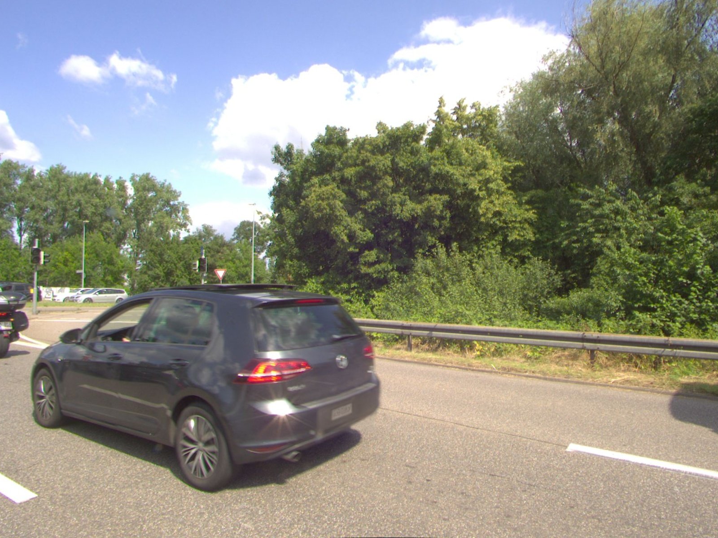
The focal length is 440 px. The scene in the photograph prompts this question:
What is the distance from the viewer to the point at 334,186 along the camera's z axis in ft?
84.0

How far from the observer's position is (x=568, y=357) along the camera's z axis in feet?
29.2

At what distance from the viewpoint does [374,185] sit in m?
22.8

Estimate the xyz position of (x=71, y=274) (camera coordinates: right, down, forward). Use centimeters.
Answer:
(-5000, 89, 7983)

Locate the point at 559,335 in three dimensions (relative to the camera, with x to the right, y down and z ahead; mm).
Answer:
(3787, 1202, 8077)

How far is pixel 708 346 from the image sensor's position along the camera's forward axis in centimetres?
667

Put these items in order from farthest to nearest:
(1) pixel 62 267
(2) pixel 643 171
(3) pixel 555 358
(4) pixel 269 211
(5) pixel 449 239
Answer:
1. (1) pixel 62 267
2. (4) pixel 269 211
3. (5) pixel 449 239
4. (2) pixel 643 171
5. (3) pixel 555 358

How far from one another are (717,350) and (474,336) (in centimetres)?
411

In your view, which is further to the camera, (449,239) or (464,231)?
(449,239)

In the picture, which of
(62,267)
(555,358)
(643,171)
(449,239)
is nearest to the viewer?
(555,358)

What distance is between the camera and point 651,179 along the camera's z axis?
21.4 meters

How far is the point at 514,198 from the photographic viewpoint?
25151 millimetres

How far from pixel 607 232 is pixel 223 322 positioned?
22.0 meters

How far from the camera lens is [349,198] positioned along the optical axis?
74.4ft

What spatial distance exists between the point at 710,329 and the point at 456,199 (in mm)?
17498

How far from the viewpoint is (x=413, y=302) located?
1873 centimetres

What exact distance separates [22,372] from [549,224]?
23.1 meters

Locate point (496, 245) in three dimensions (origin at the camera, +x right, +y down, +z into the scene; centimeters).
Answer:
(749, -125, 2367)

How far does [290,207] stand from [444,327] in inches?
873

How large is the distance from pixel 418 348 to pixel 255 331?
7.91 m

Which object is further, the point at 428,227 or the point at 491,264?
the point at 428,227

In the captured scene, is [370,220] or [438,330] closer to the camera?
[438,330]

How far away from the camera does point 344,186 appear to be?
26.7m
